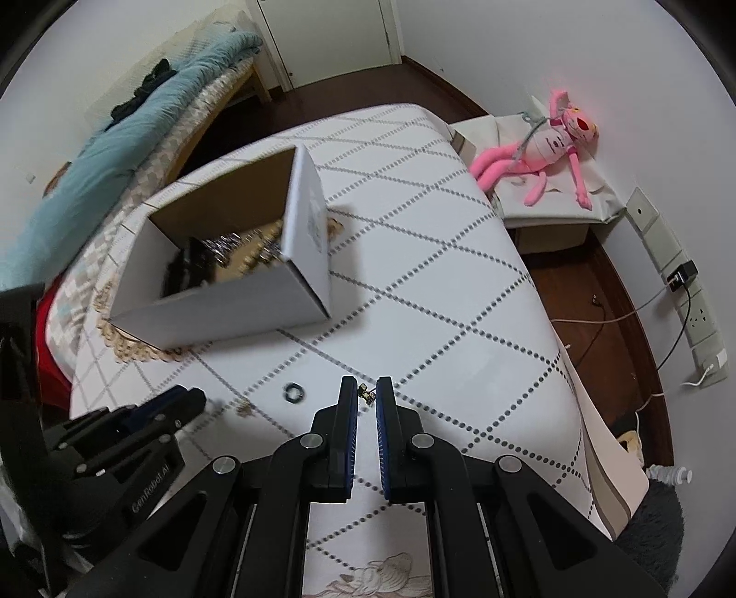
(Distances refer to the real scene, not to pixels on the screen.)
spatial distance point (x=548, y=501) to point (x=547, y=200) = 25.8in
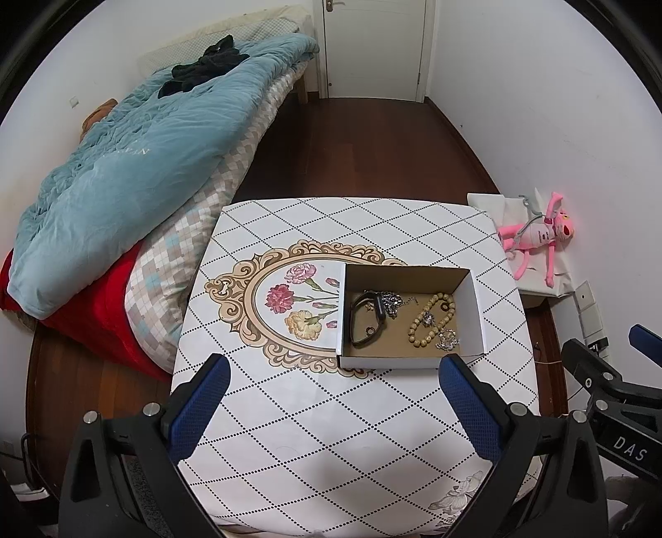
spatial distance point (x=365, y=443) to point (x=177, y=179) = 21.8in
